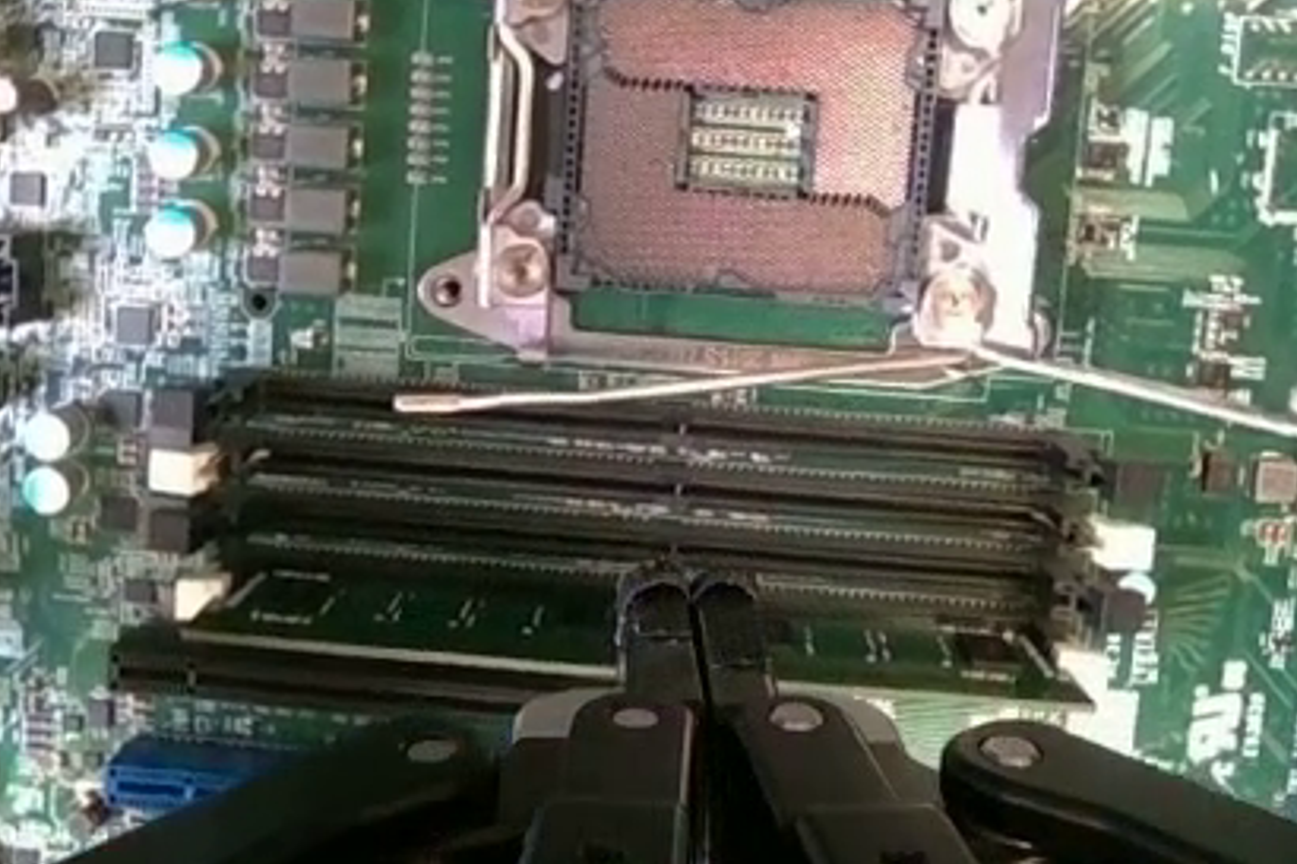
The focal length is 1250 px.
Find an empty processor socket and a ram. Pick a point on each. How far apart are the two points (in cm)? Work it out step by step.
Empty processor socket: at (741, 137), depth ~ 20.2 cm
Ram: at (482, 612), depth ~ 19.8 cm
Difference across the image ~ 8.6 cm
Depth difference = 20.2 - 19.8 = 0.4 cm
Straight-line distance = sqrt(difference across the image**2 + depth difference**2) = sqrt(8.6**2 + 0.4**2) = 8.6 cm
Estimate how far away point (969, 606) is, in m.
0.206
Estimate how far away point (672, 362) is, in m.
0.207
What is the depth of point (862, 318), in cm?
20.4
